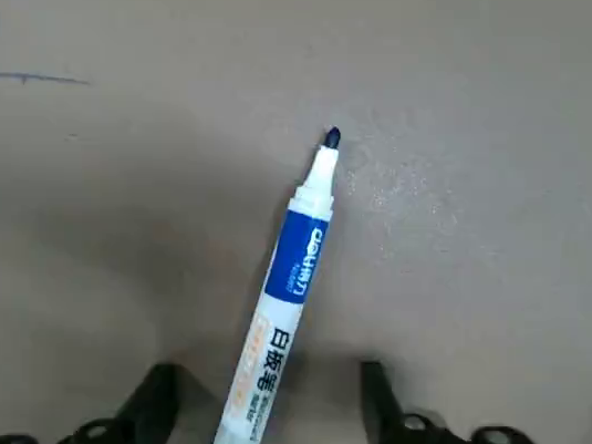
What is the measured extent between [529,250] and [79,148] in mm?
161

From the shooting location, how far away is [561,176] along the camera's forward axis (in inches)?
5.97

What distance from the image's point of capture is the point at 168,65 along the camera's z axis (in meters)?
0.144

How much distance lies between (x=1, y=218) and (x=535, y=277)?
187 mm

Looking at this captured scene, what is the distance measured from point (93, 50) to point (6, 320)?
0.097m

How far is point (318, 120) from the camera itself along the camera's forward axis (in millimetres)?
147

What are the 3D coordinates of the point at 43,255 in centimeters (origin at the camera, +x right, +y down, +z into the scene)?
(-8.6, 1.1, 14.5)

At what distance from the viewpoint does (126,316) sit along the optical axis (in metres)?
0.147

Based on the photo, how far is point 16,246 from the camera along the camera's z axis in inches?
5.68

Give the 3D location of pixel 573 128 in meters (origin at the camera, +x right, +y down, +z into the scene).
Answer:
(0.099, -0.033, 0.151)

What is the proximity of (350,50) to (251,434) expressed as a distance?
0.435 feet

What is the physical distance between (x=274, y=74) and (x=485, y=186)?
0.083 meters

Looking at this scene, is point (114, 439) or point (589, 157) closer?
point (114, 439)

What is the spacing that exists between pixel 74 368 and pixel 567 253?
0.586 ft

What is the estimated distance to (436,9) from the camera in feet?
0.482

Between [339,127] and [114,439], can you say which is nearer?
[114,439]

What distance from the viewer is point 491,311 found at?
15.3cm

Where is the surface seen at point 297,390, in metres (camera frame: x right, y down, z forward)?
(0.000, 0.060, 0.151)

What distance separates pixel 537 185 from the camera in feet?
0.496

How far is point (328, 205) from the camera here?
0.140m
